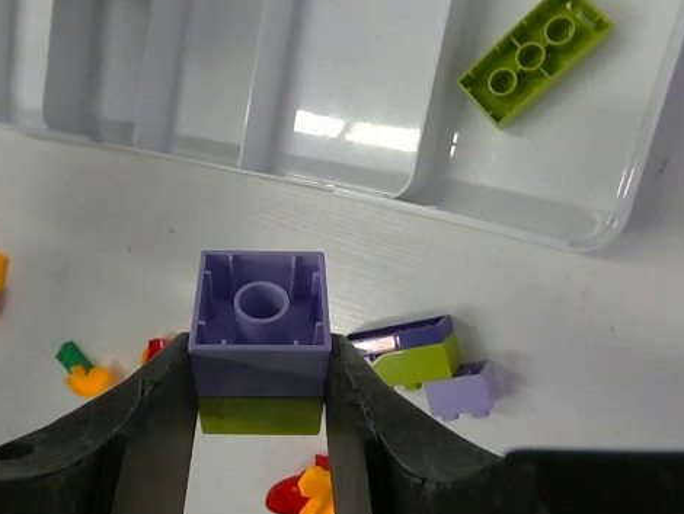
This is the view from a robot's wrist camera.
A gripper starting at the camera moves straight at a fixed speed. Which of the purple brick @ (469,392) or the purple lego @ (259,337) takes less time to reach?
The purple lego.
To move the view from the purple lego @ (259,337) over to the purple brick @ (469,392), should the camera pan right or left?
Right.
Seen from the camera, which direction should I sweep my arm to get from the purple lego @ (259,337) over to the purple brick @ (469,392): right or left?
Right.
